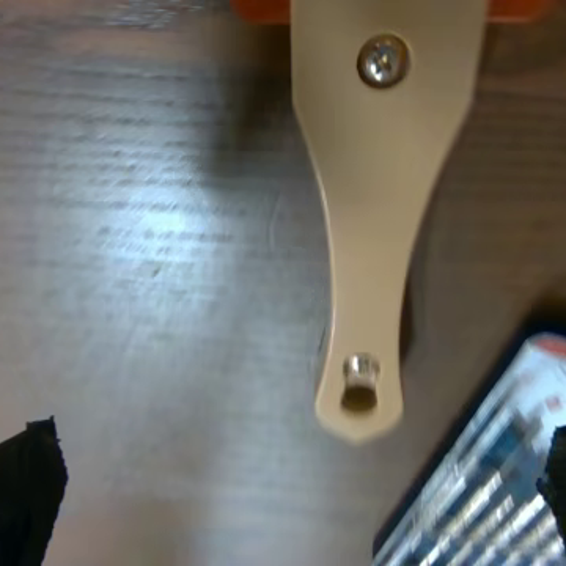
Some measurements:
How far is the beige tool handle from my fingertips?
Something like 6.6 cm.
